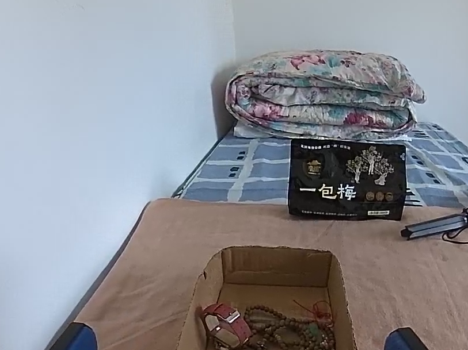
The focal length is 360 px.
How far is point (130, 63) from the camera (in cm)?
63.0
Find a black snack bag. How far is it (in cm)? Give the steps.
Location: (336, 177)
Endpoints: (345, 218), (350, 142)
Span in the image = sqrt((350 - 345)**2 + (218 - 142)**2) = 76 px
True span ~ 14.7 cm
Distance from the camera = focal length * true span / span in the image = 360 * 14.7 / 76 = 69.6 cm
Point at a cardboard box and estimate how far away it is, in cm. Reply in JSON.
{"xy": [281, 279], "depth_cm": 50.5}
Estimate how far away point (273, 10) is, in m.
1.455
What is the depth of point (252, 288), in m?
0.505
